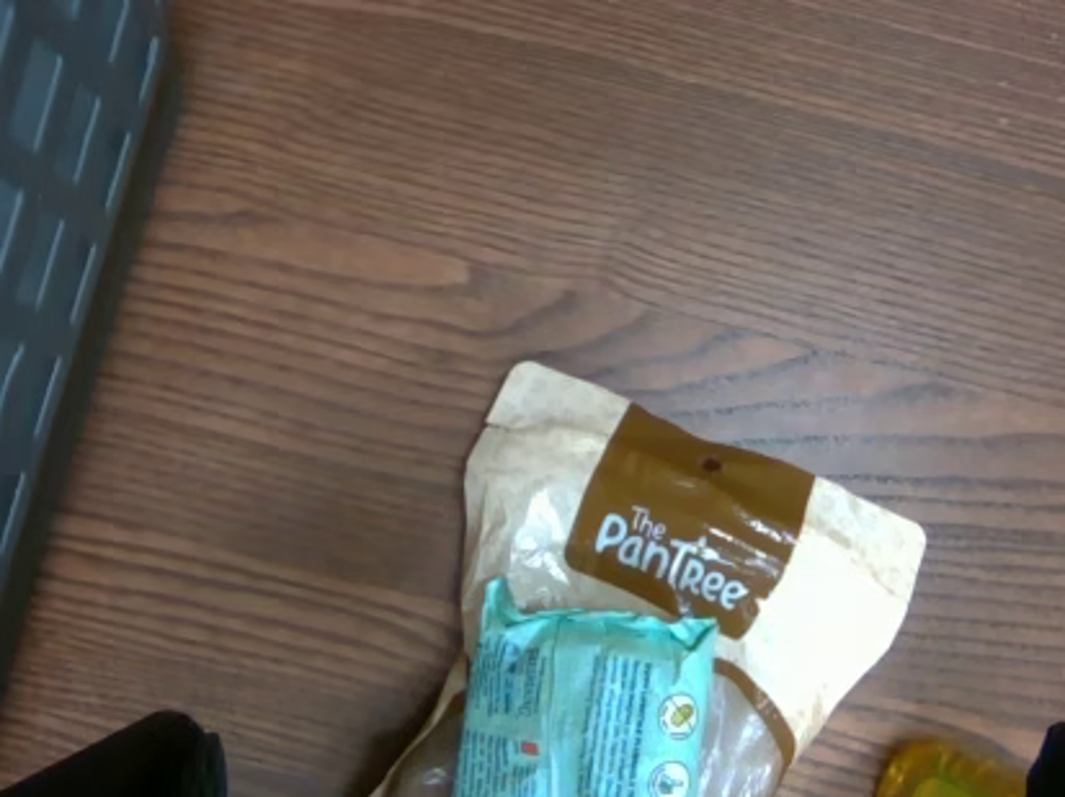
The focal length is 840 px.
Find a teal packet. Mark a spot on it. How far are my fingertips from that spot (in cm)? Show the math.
Where the fingertips would meet: at (604, 763), depth ≈ 9.5 cm
Teal packet: at (576, 782), depth ≈ 24.1 cm
Ahead = object depth - fingertip depth = 24.1 - 9.5 = 14.6 cm
Right of the fingertips ≈ -0.9 cm
Down from the fingertips ≈ 5.7 cm
Total distance = √(ahead² + right² + down²) = √(14.6² + (-0.9)² + 5.7²) = 15.7 cm
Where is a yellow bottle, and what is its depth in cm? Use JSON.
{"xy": [950, 790], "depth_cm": 27.0}
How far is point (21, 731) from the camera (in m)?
0.287
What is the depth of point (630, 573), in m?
0.269
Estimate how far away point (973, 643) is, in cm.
31.1
